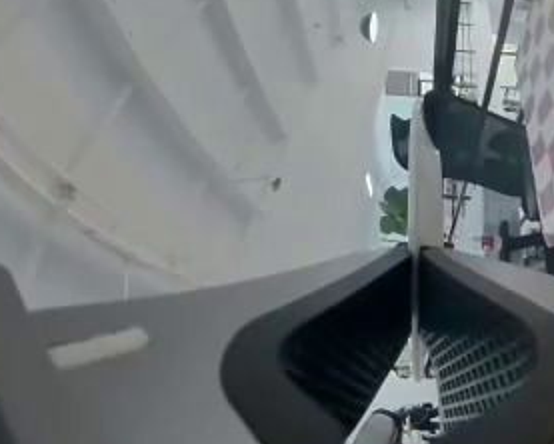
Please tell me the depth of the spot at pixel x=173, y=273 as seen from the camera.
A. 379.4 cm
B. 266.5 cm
A
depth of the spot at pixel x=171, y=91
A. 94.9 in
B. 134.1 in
B
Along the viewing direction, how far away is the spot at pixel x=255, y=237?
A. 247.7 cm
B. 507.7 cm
B
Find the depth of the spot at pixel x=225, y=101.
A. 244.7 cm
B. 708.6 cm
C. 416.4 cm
C
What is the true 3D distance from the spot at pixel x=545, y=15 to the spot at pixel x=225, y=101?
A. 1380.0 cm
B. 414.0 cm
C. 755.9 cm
B
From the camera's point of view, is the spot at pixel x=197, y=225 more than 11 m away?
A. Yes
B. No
B
